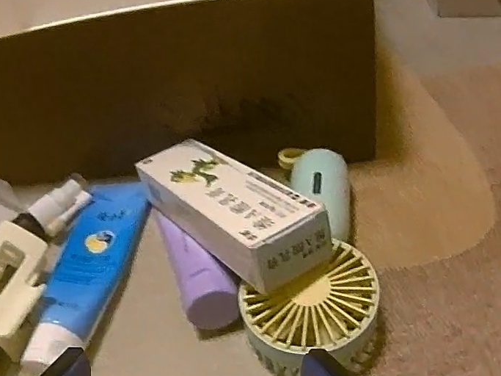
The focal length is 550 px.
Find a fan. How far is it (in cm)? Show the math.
Pixel: (328, 308)
Opposite edges: (253, 347), (378, 288)
Span in pixels = √((378 - 253)² + (347 - 288)²) = 138 px
Physical span ≈ 6.1 cm
Distance from the camera = focal length × physical span / span in pixels = 550 × 6.1 / 138 = 24.3 cm
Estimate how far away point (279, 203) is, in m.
0.236
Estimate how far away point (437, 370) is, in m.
0.232
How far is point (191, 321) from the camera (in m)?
0.264
